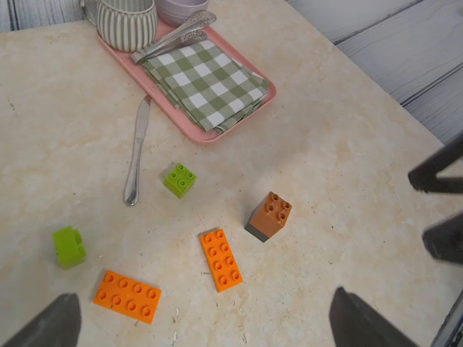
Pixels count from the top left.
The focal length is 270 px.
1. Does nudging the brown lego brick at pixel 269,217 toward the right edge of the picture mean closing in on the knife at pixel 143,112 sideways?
No
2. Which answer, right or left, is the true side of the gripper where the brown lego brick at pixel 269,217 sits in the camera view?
Right
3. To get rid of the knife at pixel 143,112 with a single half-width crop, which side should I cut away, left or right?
Left
